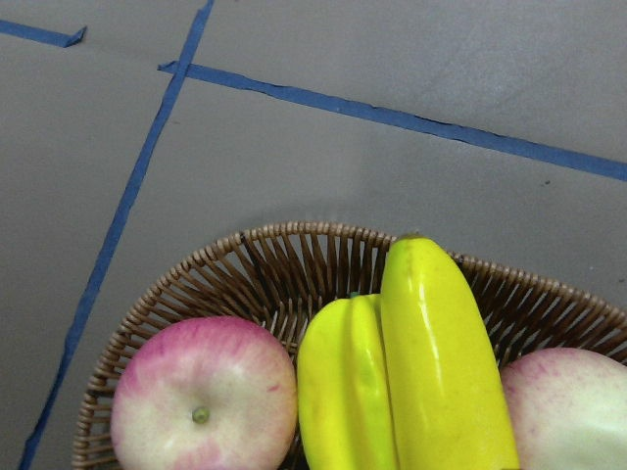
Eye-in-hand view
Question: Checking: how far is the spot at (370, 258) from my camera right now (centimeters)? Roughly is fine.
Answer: approximately 23 cm

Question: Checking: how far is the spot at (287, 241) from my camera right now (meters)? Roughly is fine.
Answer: approximately 0.23 m

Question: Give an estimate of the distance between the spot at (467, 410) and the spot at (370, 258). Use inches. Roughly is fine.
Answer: approximately 3 in

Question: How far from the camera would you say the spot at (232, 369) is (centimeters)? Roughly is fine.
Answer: approximately 18 cm

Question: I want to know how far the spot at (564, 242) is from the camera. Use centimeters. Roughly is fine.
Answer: approximately 25 cm

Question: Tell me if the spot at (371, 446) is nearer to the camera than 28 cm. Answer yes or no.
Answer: yes

